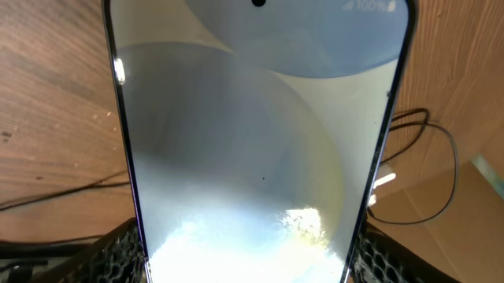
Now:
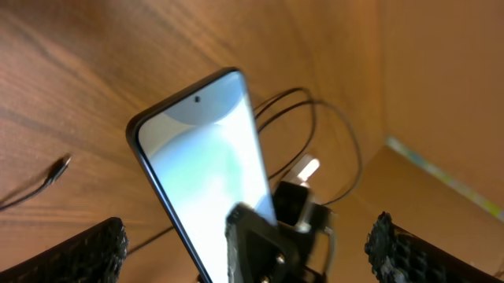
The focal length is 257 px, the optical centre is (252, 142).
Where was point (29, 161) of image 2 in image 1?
hidden
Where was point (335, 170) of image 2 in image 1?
[404, 178]
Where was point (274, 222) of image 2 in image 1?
out of view
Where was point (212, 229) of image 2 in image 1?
out of view
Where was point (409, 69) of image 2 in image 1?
out of view
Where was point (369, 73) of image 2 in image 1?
out of view
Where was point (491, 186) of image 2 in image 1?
out of view
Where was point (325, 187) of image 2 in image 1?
[385, 189]
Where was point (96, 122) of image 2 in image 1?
hidden
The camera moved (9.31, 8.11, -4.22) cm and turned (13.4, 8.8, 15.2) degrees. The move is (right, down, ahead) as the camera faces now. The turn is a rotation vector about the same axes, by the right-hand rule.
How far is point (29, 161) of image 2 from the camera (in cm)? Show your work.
Same point in image 1: hidden, so can't triangulate
Depth by eye: about 25.6 cm
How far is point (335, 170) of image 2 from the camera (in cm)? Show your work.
Same point in image 1: (404, 178)
Lens distortion: small
Corrected for the turn = (404, 178) rotated by (-13.4, -8.8, -15.2) degrees = (372, 201)
Parallax in x = 372 - 335 = 37 px
Pixels from centre = 372 - 252 = 120 px
Depth = (focal length * move right - pixels from centre * move ahead) / parallax = (257 * 9.31 - 120 * (-4.22)) / 37 = (2392.67 - (-506.4)) / 37 = 2899.07 / 37 = 78.4 cm
